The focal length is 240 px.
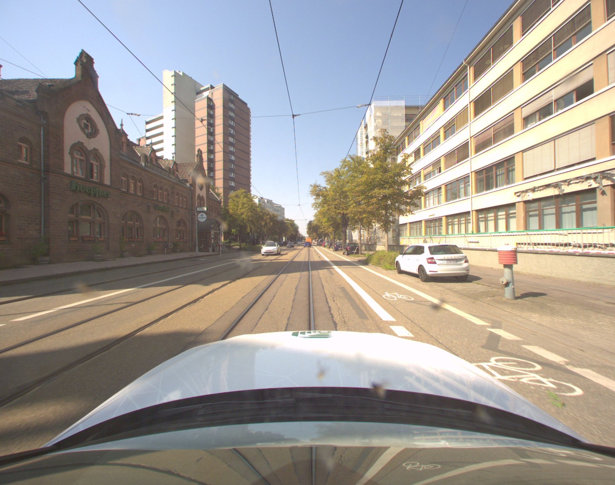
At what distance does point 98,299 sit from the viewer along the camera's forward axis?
22.9 ft

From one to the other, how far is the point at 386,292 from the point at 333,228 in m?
41.3

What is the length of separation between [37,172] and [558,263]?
81.9ft

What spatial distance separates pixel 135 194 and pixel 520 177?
33037 millimetres

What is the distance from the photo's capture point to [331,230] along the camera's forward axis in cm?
4915

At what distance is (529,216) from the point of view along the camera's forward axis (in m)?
20.4

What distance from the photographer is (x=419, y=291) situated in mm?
7561

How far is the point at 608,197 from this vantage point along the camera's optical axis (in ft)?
48.0

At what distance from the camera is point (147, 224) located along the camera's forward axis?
2286 cm

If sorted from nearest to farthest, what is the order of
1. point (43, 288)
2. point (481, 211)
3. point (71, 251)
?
1. point (43, 288)
2. point (71, 251)
3. point (481, 211)

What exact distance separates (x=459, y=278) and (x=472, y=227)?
21053 millimetres

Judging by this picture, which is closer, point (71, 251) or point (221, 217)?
point (71, 251)

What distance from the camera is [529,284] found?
315 inches

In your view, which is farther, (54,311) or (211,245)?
(211,245)

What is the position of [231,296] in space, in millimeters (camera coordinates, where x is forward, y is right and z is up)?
(6967, -2168, -1495)

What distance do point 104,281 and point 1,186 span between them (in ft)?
26.2

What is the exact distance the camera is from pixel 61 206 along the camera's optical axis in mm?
14395

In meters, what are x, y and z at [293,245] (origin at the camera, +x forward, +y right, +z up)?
(63.30, -3.79, -0.75)

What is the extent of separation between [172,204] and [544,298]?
98.3 ft

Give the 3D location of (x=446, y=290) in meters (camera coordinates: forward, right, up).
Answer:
(7.79, 4.39, -1.49)

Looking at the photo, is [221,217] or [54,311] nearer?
[54,311]

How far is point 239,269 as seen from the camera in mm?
13992

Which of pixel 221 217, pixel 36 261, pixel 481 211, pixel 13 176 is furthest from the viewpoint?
pixel 221 217
